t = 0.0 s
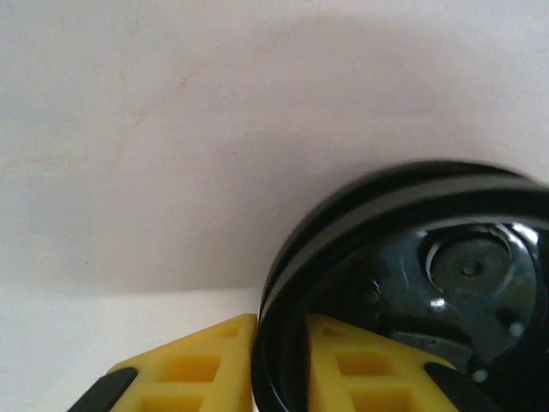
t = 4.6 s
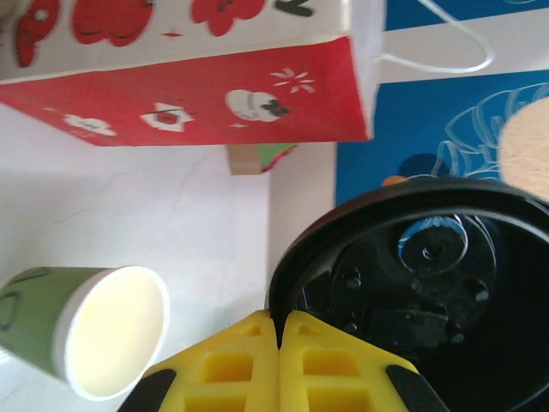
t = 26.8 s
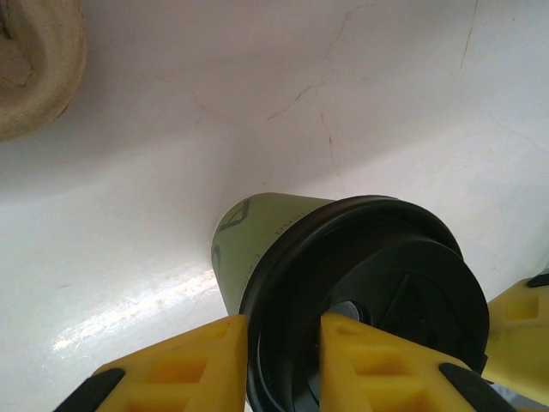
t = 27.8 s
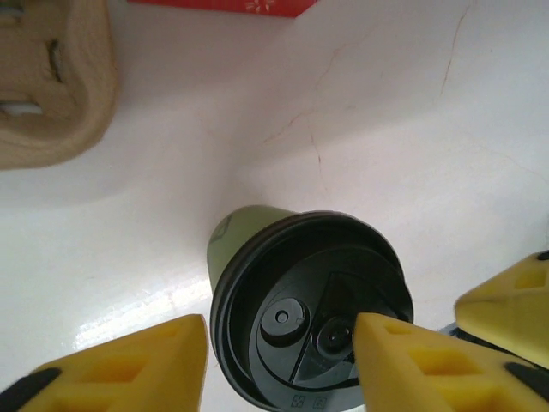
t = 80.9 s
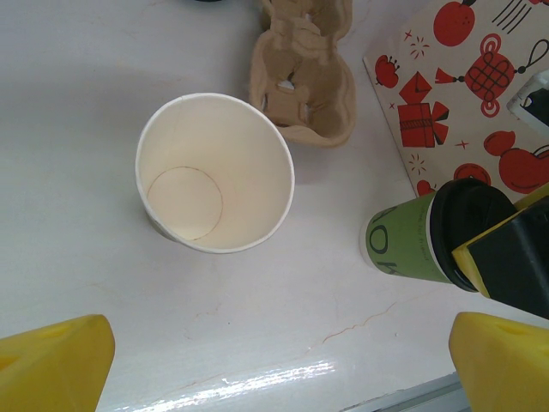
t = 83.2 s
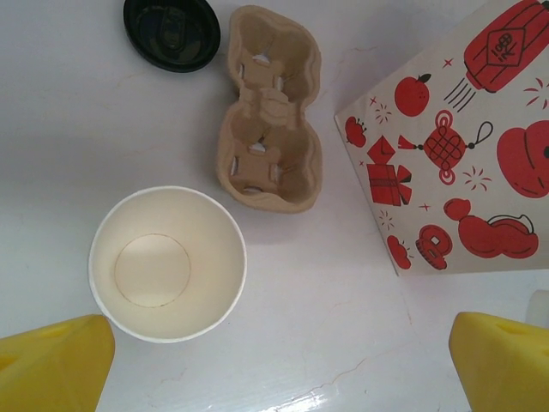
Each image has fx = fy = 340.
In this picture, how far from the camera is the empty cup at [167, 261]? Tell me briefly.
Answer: Close to 28.4 cm.
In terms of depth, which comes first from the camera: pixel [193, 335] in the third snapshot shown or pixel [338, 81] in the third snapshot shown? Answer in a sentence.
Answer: Pixel [193, 335] in the third snapshot shown sits closer.
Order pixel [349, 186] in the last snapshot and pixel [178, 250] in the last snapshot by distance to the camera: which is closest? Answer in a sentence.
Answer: Pixel [178, 250] in the last snapshot is nearer.
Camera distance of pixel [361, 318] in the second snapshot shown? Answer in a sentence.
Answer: It's 10.3 cm away.
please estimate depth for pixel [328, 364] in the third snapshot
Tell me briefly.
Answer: 6.8 cm, roughly.
